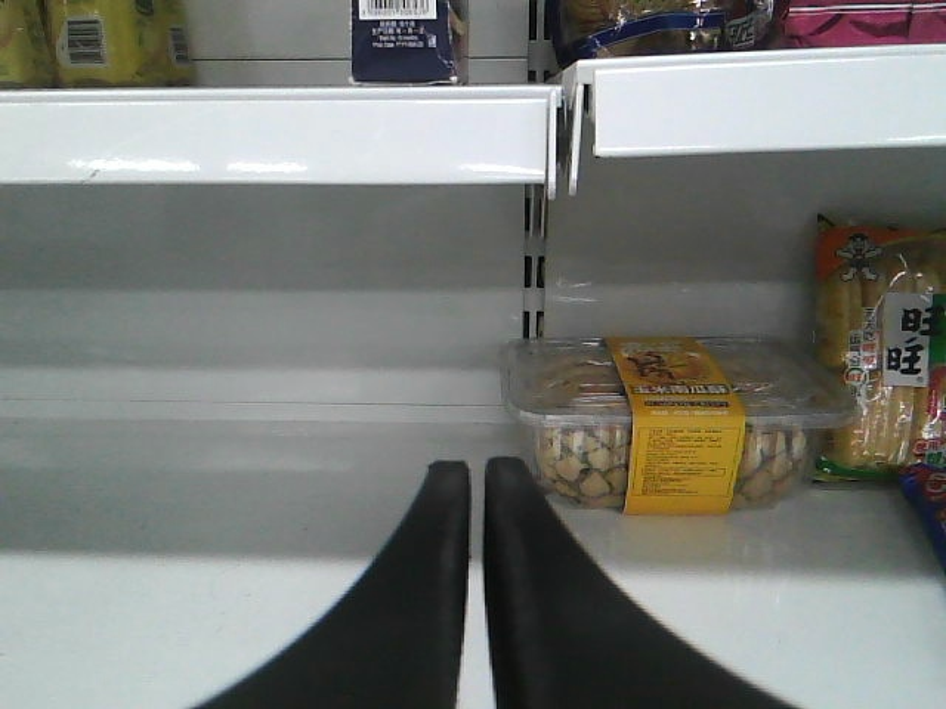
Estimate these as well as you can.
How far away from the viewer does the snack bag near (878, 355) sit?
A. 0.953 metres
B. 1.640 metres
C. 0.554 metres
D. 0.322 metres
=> C
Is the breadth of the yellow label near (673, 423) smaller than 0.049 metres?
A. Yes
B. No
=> B
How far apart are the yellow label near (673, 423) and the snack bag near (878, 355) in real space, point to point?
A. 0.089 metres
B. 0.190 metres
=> B
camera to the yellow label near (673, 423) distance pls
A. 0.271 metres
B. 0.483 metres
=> B
